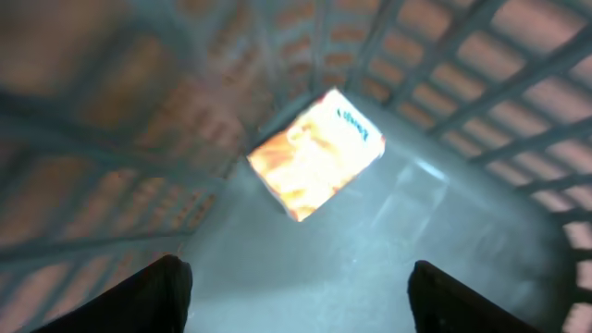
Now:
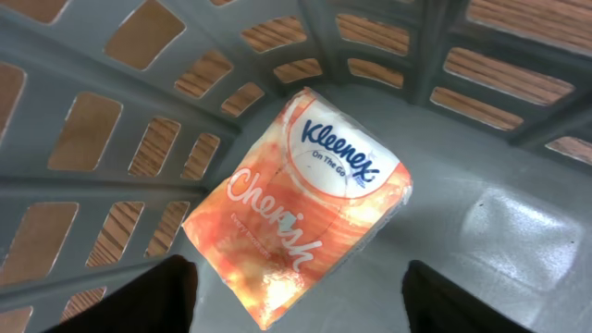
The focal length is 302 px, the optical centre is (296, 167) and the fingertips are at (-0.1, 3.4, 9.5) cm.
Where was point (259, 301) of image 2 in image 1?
[299, 205]
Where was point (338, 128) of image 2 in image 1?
[352, 112]
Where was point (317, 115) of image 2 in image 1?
[342, 102]
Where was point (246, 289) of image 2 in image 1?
[292, 198]
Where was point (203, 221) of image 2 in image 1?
[268, 155]
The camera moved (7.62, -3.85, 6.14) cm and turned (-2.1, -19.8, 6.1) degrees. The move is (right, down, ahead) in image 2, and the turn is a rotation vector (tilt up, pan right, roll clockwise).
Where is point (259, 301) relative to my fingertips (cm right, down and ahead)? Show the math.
In image 1: (299, 205)
Lens distortion: small
Corrected for the turn = (299, 205) rotated by (2.1, 19.8, -6.1) degrees = (412, 190)
Shift in x = 412 − 259 = 153 px
Pixels from centre = 412 − 296 = 116 px
Depth = (focal length × move right − pixels from centre × move ahead) / shift = (302 × 7.62 − 116 × 6.14) / 153 = (2301.24 − 712.24) / 153 = 1589 / 153 = 10.4 cm
Right of the camera = (x − centre x) × depth / focal length = (259 − 296) × 10.4 / 302 = -1.3 cm
Down from the camera = (y − centre y) × depth / focal length = (301 − 167) × 10.4 / 302 = 4.6 cm
From the fingertips = (right, down, depth) − fingertips = (-1.3, 4.6, 10.4) − (-0.1, 3.4, 9.5) = (-1.2, 1.2, 0.9) cm
Is that point where the fingertips would close? maybe
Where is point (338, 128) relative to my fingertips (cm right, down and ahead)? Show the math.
In image 1: (352, 112)
Lens distortion: small
Corrected for the turn = (352, 112) rotated by (2.1, 19.8, -6.1) degrees = (465, 80)
Shift in x = 465 − 338 = 127 px
Pixels from centre = 465 − 296 = 169 px
Depth = (focal length × move right − pixels from centre × move ahead) / shift = (302 × 7.62 − 169 × 6.14) / 127 = (2301.24 − 1037.66) / 127 = 1263.58 / 127 = 9.9 cm
Right of the camera = (x − centre x) × depth / focal length = (338 − 296) × 9.9 / 302 = 1.4 cm
Down from the camera = (y − centre y) × depth / focal length = (128 − 167) × 9.9 / 302 = -1.3 cm
From the fingertips = (right, down, depth) − fingertips = (1.4, -1.3, 9.9) − (-0.1, 3.4, 9.5) = (1.5, -4.7, 0.4) cm
Is that point where the fingertips would close? no
